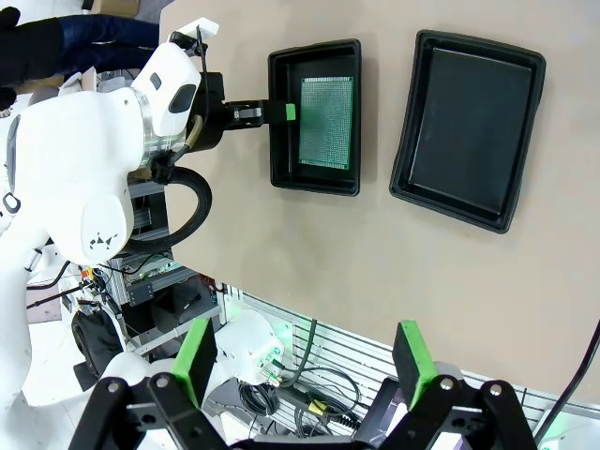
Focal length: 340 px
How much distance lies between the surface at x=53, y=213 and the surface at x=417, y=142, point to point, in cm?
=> 37.9 centimetres
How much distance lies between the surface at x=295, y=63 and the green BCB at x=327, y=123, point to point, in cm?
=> 10.1 centimetres
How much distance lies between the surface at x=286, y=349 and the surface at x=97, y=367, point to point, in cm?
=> 134.2 centimetres
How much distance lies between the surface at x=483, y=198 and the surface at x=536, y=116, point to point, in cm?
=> 11.0 centimetres
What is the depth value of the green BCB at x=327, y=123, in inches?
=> 16.8 inches
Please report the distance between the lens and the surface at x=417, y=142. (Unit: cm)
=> 35.8 centimetres
